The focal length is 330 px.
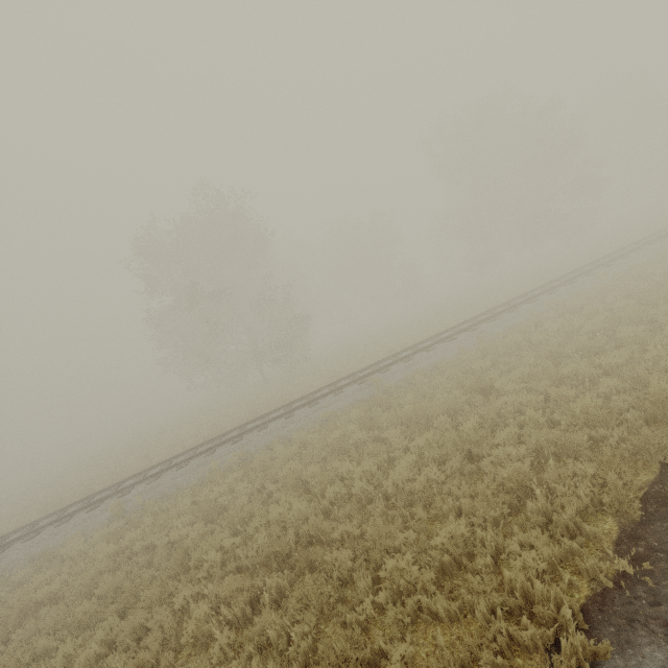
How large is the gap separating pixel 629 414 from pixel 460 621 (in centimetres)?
515

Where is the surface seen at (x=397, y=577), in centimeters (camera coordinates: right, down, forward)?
(91, 351, 480)

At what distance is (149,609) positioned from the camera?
21.8ft

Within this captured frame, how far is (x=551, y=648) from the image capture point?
11.9 ft

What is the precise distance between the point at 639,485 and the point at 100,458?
112 feet

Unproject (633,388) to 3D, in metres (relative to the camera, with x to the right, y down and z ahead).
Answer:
(6.55, 1.20, 7.31)

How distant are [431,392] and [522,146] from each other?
30639 millimetres

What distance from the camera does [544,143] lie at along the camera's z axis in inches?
1147

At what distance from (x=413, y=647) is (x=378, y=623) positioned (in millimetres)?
868

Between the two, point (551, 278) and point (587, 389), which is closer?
point (587, 389)

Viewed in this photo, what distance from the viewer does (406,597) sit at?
474 centimetres

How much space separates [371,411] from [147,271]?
2203 centimetres

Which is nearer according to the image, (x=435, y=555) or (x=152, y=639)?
(x=435, y=555)

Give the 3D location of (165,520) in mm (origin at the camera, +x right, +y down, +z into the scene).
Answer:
(-5047, 5578, 10000)

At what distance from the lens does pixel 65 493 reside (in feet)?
68.8

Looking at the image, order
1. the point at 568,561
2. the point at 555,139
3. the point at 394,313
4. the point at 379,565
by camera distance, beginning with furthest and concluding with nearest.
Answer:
the point at 394,313, the point at 555,139, the point at 379,565, the point at 568,561

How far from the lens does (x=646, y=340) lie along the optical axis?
8.70 m

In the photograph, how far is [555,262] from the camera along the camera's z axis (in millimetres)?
27656

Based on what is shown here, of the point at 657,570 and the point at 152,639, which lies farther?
the point at 152,639

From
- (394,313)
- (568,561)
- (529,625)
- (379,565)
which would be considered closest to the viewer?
(529,625)

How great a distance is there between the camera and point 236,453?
504 inches

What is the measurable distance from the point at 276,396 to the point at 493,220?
28535 millimetres

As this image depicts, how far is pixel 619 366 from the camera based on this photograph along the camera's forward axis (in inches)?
318
